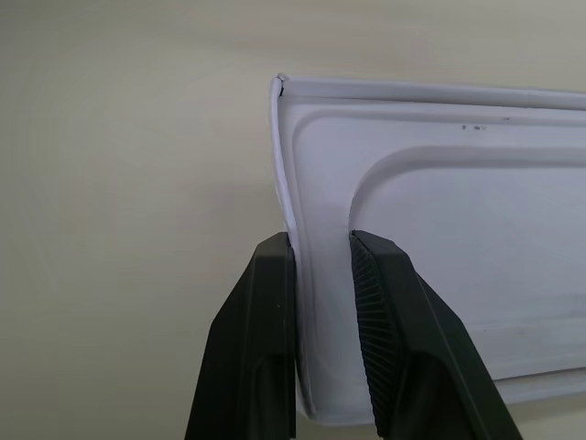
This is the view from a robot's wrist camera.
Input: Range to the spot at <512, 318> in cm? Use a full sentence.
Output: The distance between the lens and the spot at <512, 318> is 10.3 cm.
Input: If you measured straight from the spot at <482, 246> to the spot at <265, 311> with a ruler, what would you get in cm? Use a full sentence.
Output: The direct distance between the spot at <482, 246> and the spot at <265, 311> works out to 8.1 cm.
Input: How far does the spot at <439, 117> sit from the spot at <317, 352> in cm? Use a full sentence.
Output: The vector from the spot at <317, 352> to the spot at <439, 117> has a length of 8.5 cm.
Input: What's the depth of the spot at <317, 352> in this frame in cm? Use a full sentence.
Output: From where the picture was taken, the spot at <317, 352> is about 8.5 cm away.
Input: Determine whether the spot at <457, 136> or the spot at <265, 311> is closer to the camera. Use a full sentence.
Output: Between the spot at <457, 136> and the spot at <265, 311>, the one closer to the camera is the spot at <265, 311>.
